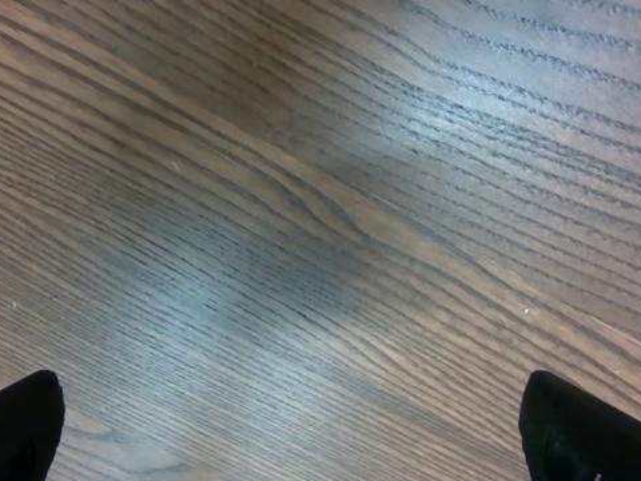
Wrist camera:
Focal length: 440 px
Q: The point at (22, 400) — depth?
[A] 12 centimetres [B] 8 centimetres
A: [B] 8 centimetres
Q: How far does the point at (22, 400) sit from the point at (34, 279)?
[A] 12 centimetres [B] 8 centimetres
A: [A] 12 centimetres
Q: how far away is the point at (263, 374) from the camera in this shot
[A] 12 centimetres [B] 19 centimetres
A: [B] 19 centimetres
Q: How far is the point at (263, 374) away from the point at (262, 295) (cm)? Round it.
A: 4 centimetres
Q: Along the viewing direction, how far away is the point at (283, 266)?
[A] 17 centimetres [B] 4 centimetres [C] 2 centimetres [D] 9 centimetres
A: [A] 17 centimetres
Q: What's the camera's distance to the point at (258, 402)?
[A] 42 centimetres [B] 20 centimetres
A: [B] 20 centimetres
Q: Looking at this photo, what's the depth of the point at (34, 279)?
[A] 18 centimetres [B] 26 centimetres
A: [A] 18 centimetres
